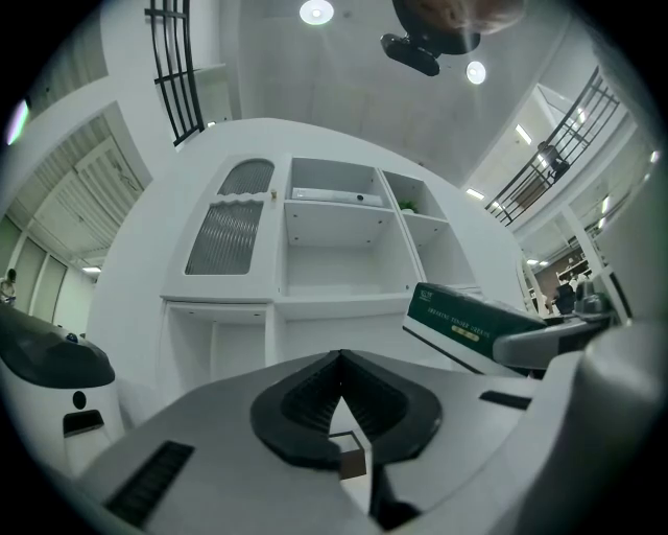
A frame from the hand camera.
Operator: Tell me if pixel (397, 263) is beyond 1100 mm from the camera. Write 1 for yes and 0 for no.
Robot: 0
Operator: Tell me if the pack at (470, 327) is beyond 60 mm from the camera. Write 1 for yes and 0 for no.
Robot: 1
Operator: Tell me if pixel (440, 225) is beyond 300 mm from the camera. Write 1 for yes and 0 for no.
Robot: 1
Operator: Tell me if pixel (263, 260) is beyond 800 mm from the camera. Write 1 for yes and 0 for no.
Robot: 0
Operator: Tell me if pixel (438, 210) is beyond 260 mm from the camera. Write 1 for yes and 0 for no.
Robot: 1
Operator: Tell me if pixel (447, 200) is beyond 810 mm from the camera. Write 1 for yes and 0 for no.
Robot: 1
